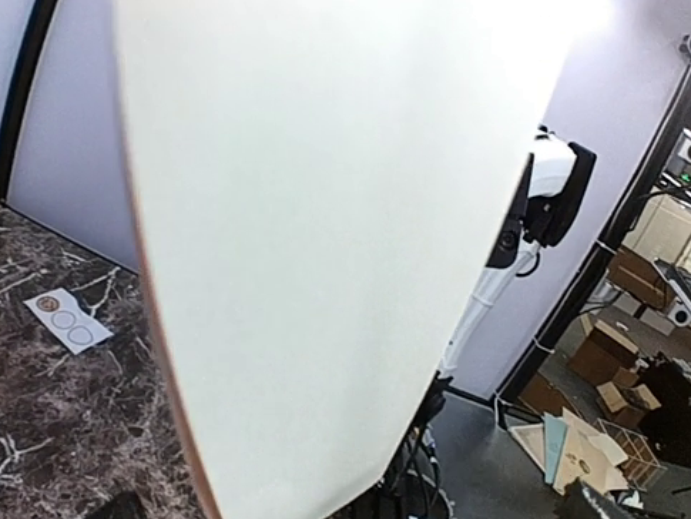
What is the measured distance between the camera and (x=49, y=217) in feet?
2.56

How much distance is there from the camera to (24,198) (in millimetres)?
773

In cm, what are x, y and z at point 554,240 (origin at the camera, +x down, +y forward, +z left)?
(-2.1, 50.9, -23.2)

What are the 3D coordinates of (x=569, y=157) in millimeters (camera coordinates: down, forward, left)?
(-101, 444, -222)

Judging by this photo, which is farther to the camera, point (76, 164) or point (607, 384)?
point (607, 384)

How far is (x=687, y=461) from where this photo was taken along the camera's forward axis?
2777mm

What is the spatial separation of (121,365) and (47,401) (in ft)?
0.38

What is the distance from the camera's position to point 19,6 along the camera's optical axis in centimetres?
59.1

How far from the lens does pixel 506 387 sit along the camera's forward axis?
842mm

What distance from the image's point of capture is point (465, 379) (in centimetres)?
84.9

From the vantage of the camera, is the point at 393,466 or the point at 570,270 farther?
the point at 570,270

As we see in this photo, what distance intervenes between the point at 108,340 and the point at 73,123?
400 millimetres

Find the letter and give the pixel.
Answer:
(328, 201)

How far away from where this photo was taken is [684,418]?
106.30 inches

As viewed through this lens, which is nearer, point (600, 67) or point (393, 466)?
point (393, 466)

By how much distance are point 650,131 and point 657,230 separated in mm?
4493

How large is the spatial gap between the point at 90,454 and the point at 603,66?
2.749 ft

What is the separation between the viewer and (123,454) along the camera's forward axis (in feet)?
1.42
